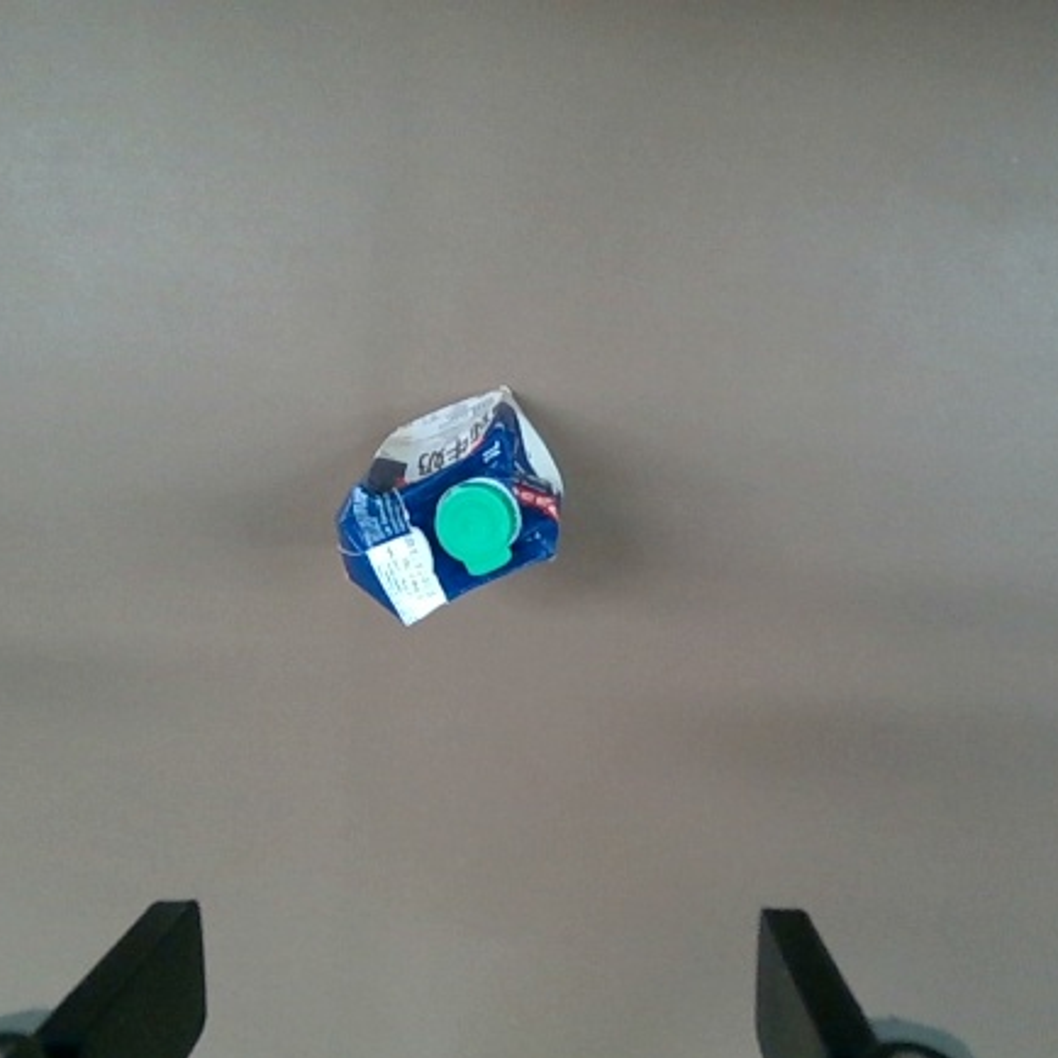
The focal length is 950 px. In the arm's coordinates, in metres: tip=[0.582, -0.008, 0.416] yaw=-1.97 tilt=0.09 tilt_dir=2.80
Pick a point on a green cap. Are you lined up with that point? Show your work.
Green cap: pixel (479, 525)
Going straight down, the gripper lands at: (523, 549)
Offset right in the image ≈ -0.014 m
Offset up in the image ≈ 0.041 m
Image right, in the arm's axes = (cos(yaw), sin(yaw)) = (cos(-1.97), sin(-1.97)) = (-0.389, -0.921)
Image up, in the arm's axes = (-sin(yaw), cos(yaw)) = (0.921, -0.389)
Move = offset right * image right + offset up * image up = -0.014 * (-0.389, -0.921) + 0.041 * (0.921, -0.389) = (0.043, -0.003) m
Goal = tip + move = (0.582, -0.008) + (0.043, -0.003) = (0.625, -0.011) m
Length of the move = sqrt(0.043^2 + (-0.003)^2) = 0.043 m
Lined up (within 0.02 m)? 0.043 >= 0.02, so no
